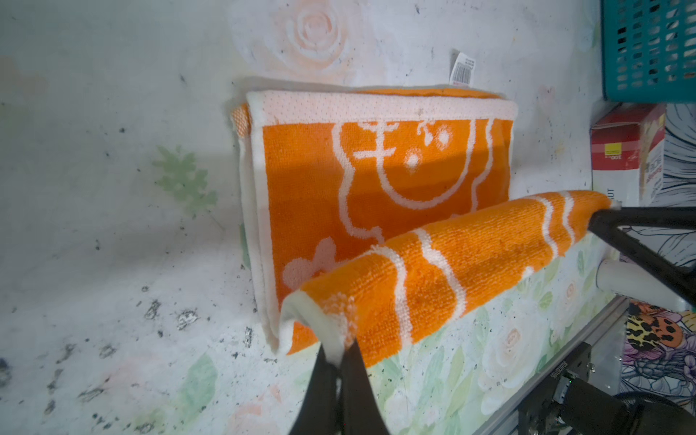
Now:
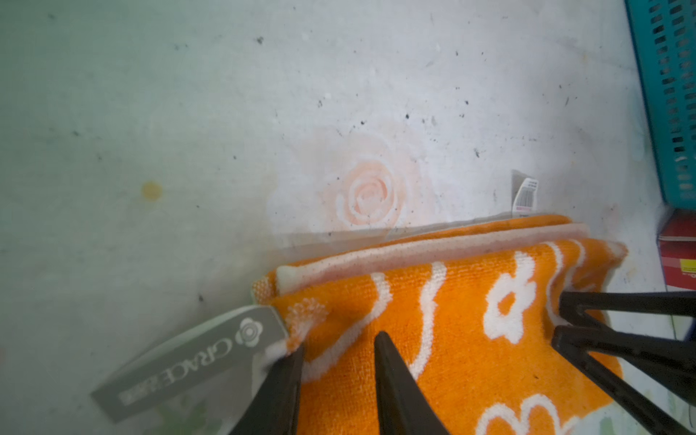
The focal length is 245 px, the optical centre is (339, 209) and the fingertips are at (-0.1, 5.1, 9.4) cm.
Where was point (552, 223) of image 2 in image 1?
[484, 96]
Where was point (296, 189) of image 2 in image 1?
[252, 7]
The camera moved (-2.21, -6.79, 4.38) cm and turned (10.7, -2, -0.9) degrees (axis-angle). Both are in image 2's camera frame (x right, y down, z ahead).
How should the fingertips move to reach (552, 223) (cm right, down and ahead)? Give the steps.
Match in image 1: (484, 96)
Lens distortion: small, but non-square pixels can throw off triangulation
Depth ≈ 17.9 cm
Right of the camera ≈ 15.7 cm
Down from the camera ≈ 0.9 cm
Offset = (right, down, depth) - fingertips = (15.7, 0.9, 17.9) - (-0.1, 5.1, 9.4) = (15.8, -4.2, 8.5) cm
If I closed now, would that point be between the fingertips? no
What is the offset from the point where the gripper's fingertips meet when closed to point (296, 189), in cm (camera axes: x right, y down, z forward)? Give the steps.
Match in image 1: (252, 7)
Lens distortion: small, but non-square pixels can throw off triangulation
Depth ≈ 10.5 cm
Right of the camera = (x - centre x) × depth / focal length = (296 - 339) × 10.5 / 245 = -1.8 cm
Down from the camera = (y - centre y) × depth / focal length = (189 - 209) × 10.5 / 245 = -0.9 cm
Offset = (right, down, depth) - fingertips = (-1.8, -0.9, 10.5) - (-0.1, 5.1, 9.4) = (-1.7, -6.0, 1.1) cm
If I closed now, would that point be between the fingertips? no
